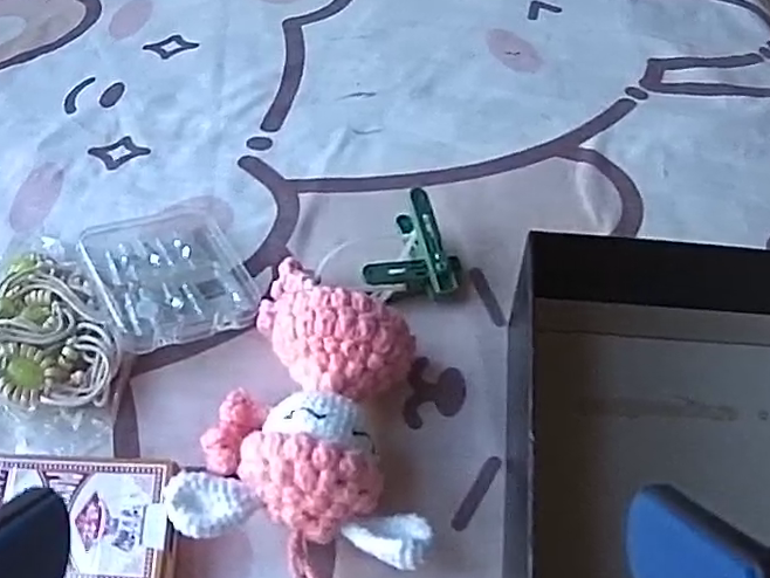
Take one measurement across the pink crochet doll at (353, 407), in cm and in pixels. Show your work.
Physical size ~ 10.0 cm
Edges: (289, 537), (400, 315)
Apparent size = sqrt((400 - 289)**2 + (537 - 315)**2) = 248 px
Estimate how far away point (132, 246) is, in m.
0.425
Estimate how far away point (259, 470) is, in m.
0.319
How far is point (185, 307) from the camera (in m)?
0.399
